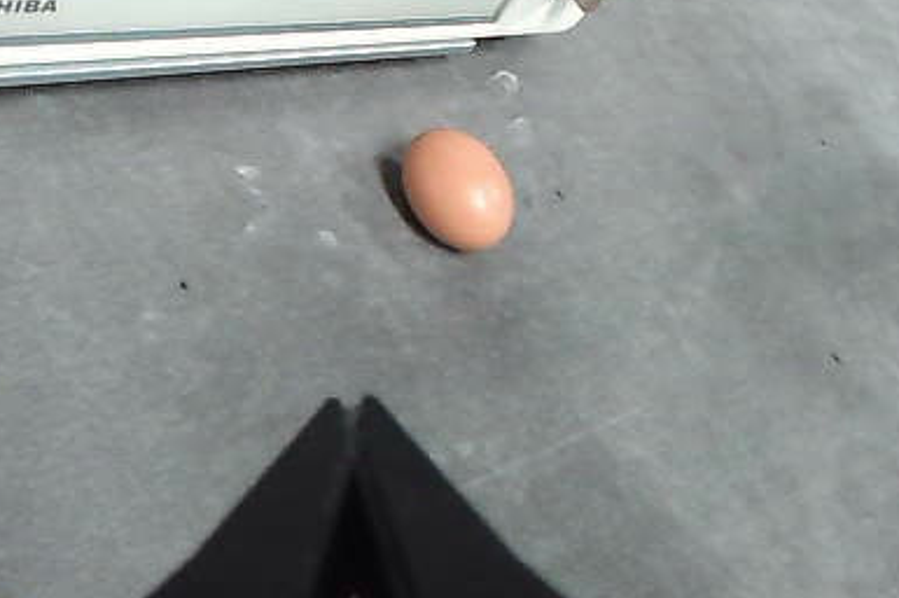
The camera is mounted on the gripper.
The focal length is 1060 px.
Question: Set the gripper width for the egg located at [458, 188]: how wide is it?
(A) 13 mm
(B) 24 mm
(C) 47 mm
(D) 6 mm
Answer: C

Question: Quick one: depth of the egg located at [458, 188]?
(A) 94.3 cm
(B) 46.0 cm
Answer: B

